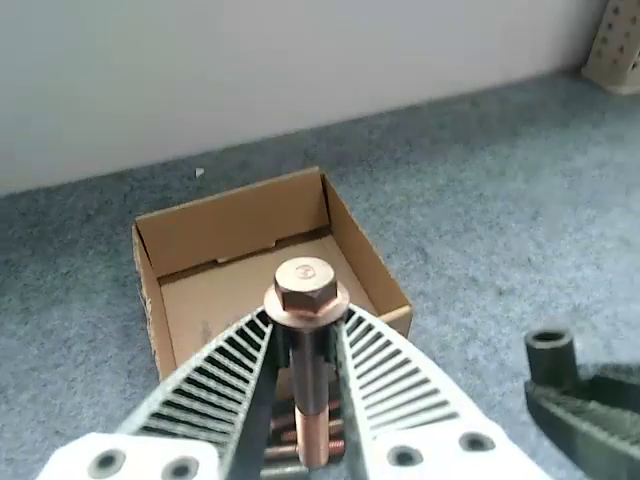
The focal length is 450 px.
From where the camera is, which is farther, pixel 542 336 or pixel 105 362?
pixel 105 362

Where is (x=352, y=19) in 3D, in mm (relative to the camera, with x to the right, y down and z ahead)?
(31, -213, 439)

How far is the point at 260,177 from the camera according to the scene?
449 mm

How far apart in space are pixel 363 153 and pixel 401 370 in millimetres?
395

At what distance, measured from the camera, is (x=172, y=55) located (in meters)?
0.404

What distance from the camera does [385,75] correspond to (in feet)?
1.624

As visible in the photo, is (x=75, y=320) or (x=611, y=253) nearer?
(x=75, y=320)

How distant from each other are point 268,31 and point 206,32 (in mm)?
57

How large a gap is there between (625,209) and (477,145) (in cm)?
14.8

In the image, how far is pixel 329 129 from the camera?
0.502 m

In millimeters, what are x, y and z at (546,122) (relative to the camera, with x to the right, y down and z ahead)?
(252, -130, 505)

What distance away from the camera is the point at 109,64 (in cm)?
39.1

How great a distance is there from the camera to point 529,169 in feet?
1.477

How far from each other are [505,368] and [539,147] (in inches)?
10.58

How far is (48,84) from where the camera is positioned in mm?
385

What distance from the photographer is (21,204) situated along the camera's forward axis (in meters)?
0.427

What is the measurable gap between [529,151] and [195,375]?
1.518 ft

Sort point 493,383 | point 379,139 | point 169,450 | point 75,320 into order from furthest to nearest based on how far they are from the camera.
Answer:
point 379,139, point 75,320, point 493,383, point 169,450

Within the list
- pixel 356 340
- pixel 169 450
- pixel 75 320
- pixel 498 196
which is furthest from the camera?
pixel 498 196

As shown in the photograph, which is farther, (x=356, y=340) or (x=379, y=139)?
(x=379, y=139)

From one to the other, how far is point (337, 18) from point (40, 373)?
15.25 inches

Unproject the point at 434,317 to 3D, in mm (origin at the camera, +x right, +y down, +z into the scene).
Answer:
(85, 58, 336)

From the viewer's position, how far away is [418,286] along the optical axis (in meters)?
0.355
